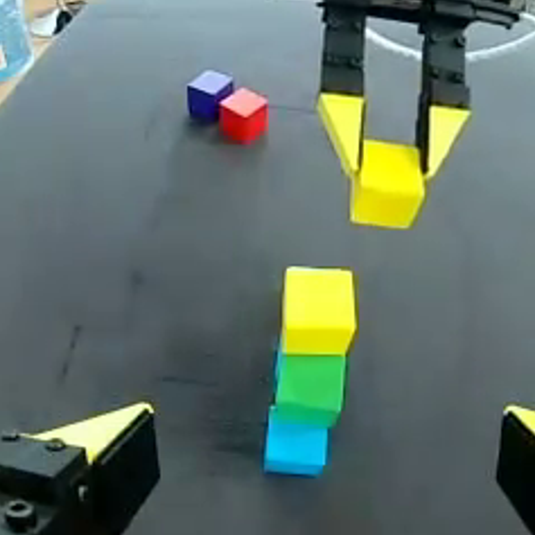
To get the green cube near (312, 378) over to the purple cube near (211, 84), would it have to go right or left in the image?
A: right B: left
B: left

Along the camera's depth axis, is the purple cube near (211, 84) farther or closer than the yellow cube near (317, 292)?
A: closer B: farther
B: farther

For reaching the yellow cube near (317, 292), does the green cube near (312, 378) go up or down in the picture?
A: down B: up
B: up

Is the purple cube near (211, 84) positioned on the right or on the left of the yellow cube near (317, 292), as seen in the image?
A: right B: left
B: left

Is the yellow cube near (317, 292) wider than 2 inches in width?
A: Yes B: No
B: No

